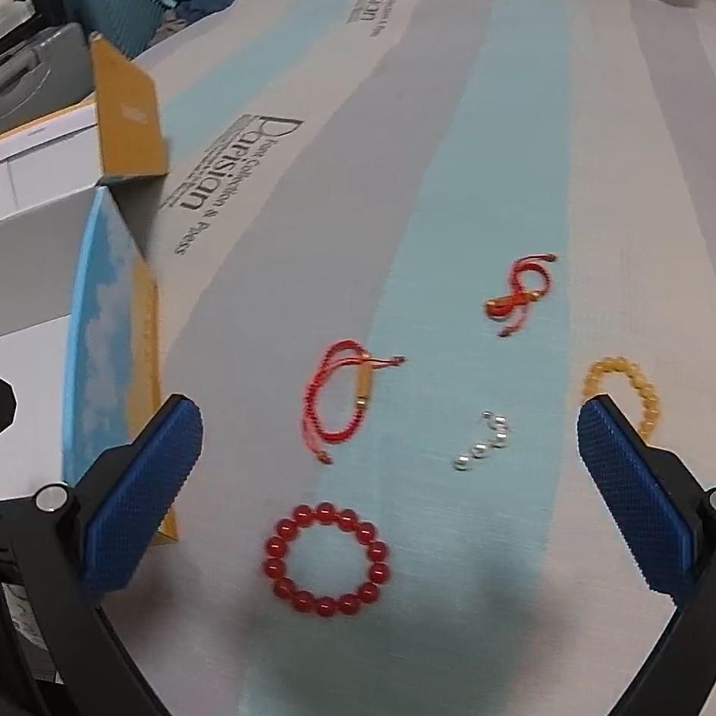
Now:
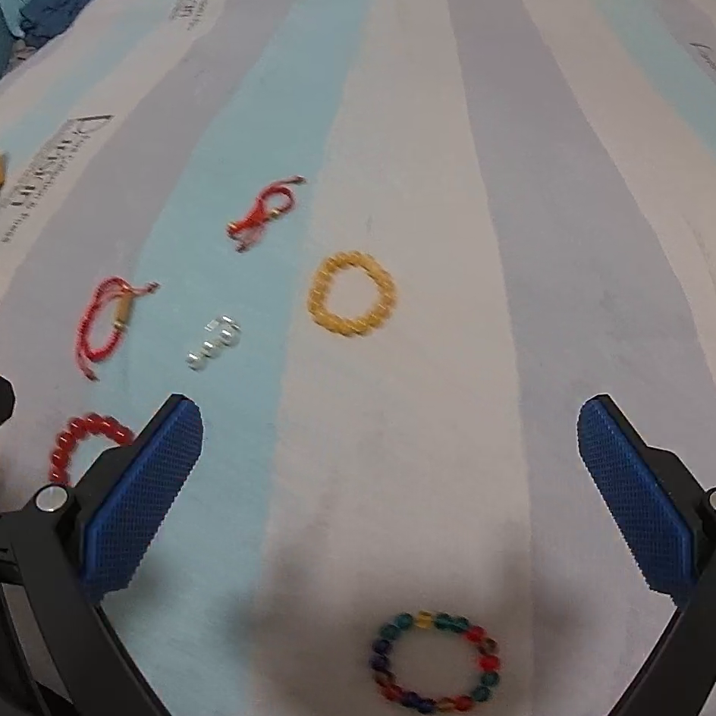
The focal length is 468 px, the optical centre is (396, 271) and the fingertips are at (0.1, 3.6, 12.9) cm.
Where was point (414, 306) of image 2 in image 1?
[673, 425]
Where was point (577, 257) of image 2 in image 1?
out of view
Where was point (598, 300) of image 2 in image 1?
out of view
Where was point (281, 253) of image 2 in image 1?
[545, 346]
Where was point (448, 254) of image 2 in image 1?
[698, 370]
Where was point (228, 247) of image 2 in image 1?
[488, 329]
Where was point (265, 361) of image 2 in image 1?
[539, 468]
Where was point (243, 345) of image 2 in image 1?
[515, 448]
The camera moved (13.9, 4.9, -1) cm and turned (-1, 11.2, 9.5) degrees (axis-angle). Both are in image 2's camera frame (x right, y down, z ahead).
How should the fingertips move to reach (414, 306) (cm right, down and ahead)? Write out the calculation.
Same point in image 1: (673, 425)
Lens distortion: too large to triangulate
Depth: about 31.8 cm
Right of the camera = (x - centre x) * depth / focal length = (414 - 396) * 31.8 / 468 = 1.2 cm
Down from the camera = (y - centre y) * depth / focal length = (306 - 271) * 31.8 / 468 = 2.4 cm
Offset = (right, down, depth) - fingertips = (1.2, 2.4, 31.8) - (0.1, 3.6, 12.9) = (1.1, -1.2, 18.9) cm
Would the fingertips close on that exact spot? no
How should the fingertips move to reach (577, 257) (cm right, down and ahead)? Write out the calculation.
Same point in image 1: out of view, so can't triangulate
Depth: about 34.5 cm
Right of the camera: about 14.1 cm
Down from the camera: about -1.1 cm
Offset = (right, down, depth) - fingertips = (14.1, -1.1, 34.5) - (0.1, 3.6, 12.9) = (14.0, -4.7, 21.6) cm
Would the fingertips close on that exact spot? no
